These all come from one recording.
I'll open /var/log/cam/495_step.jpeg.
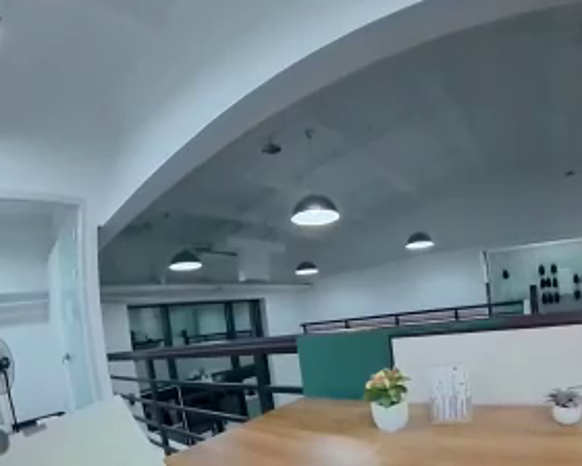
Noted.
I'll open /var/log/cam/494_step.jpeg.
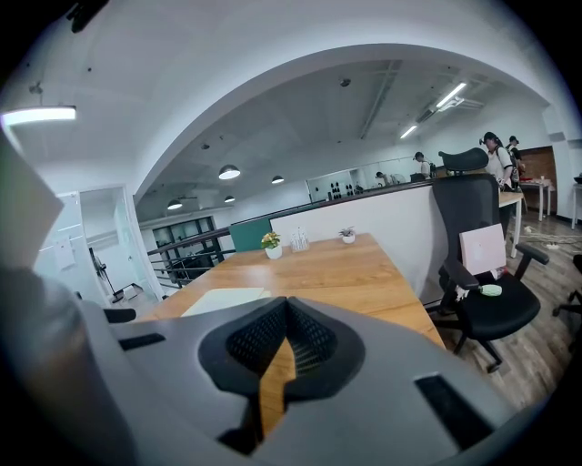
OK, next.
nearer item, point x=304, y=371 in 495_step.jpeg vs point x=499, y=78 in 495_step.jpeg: Point x=304, y=371 in 495_step.jpeg.
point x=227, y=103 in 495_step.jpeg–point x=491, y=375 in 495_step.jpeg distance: 172.5 cm.
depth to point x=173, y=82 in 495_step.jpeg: 232.5 cm.
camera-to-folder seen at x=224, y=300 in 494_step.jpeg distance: 31.1 cm.
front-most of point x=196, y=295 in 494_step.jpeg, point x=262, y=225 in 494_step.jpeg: Point x=196, y=295 in 494_step.jpeg.
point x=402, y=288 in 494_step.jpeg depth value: 27.9 cm.
